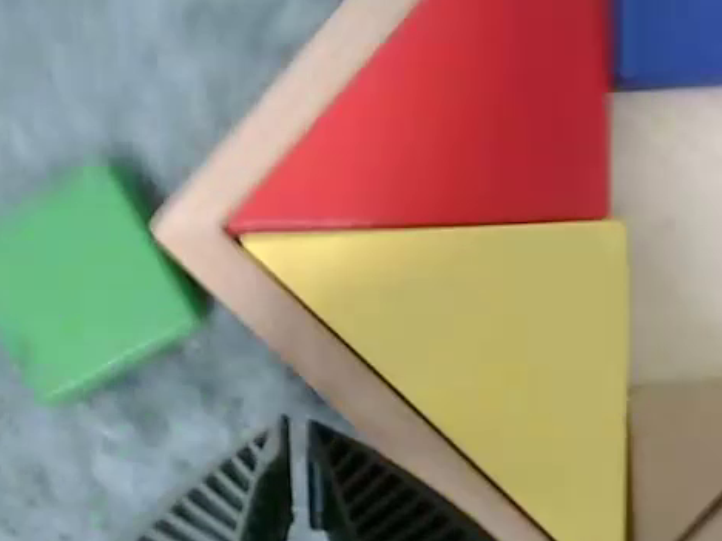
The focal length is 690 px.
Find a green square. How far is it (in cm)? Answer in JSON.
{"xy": [73, 278], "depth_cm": 13.1}
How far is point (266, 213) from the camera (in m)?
0.13
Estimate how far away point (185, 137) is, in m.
0.14
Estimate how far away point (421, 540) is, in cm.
9.7
